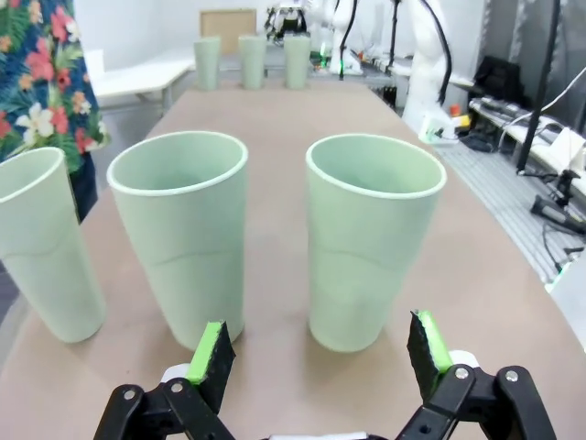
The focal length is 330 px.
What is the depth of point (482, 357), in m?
0.260
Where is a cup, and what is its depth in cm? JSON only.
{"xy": [363, 202], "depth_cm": 16.9}
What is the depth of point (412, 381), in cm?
24.5
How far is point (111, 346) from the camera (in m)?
0.256
